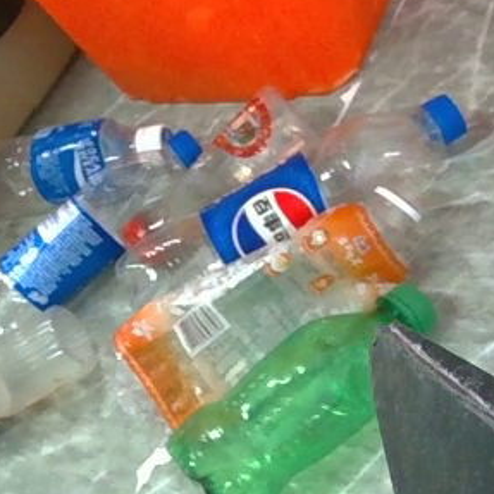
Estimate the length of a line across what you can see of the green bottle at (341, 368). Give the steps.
Real size: about 15.5 cm
Endpoints: (202, 483), (427, 299)
Size in the image = sqrt((427 - 202)^2 + (483 - 299)^2) = 291 px
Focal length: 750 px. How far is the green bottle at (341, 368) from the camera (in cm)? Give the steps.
Distance = focal length * real size / size in the image = 750 * 15.5 / 291 = 39.9 cm
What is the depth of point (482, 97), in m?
0.489
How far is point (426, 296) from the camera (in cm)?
43.3
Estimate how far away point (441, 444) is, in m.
0.108
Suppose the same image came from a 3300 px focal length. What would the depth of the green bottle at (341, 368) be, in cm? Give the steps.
Distance = focal length * real size / size in the image = 3300 * 15.5 / 291 = 175.8 cm
